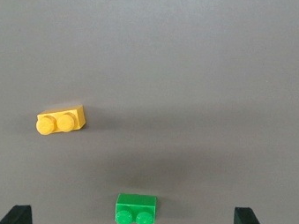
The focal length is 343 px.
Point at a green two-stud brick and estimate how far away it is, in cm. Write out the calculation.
Location: (136, 211)
Edge pixels: (115, 209), (156, 212)
Size in pixels = sqrt((156 - 115)**2 + (212 - 209)**2) = 41 px
True size ~ 6.5 cm
Distance = focal length * true size / size in pixels = 343 * 6.5 / 41 = 54.4 cm
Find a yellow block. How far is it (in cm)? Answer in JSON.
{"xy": [61, 121], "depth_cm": 50.8}
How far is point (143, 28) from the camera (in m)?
0.535
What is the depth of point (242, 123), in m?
0.551
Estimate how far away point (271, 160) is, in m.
0.558
